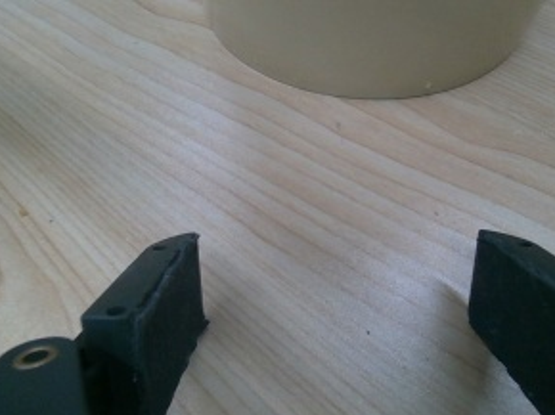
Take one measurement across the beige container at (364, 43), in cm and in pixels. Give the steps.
Real span ≈ 10.4 cm
Opposite edges: (228, 49), (513, 49)
Span in the image = 513 - 228 = 285 px
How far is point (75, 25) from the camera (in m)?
0.166
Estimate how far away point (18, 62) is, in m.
0.155
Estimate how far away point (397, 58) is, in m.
0.131
